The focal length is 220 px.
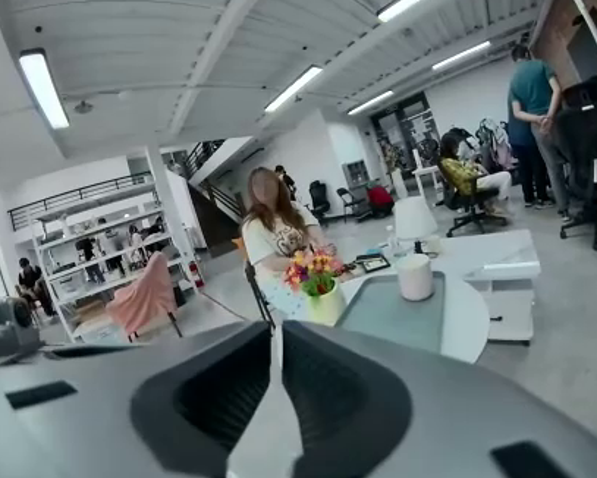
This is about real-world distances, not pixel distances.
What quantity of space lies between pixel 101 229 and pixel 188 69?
2.476m

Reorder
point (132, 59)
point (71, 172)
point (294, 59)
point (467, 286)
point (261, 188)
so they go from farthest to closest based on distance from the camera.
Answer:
point (71, 172), point (294, 59), point (132, 59), point (261, 188), point (467, 286)

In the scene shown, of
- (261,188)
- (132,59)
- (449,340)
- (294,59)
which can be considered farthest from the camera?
(294,59)

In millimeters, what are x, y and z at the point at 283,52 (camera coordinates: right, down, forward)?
(-143, -2528, 2392)

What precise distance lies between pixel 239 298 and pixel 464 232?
280.7 cm

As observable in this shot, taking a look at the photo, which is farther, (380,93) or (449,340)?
(380,93)

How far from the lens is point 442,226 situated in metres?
2.850

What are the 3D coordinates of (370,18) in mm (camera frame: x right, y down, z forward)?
(1043, -2840, 2048)

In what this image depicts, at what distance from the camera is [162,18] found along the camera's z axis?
1.170m

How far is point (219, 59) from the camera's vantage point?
6.916ft

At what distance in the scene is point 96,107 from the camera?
1840 mm

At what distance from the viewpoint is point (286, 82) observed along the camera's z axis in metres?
3.294

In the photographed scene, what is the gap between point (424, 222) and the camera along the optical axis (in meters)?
1.033

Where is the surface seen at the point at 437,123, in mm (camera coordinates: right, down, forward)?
(3349, -2596, 4408)

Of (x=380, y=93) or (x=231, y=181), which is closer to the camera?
(x=380, y=93)

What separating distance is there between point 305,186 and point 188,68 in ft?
13.391

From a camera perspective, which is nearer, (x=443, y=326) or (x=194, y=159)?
(x=443, y=326)

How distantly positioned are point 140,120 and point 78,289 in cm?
270.5

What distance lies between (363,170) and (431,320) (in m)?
5.438

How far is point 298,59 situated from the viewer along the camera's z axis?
267.3cm

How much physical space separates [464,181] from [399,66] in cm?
356.1

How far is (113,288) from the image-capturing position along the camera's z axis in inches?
104.82

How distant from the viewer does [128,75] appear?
65.30 inches
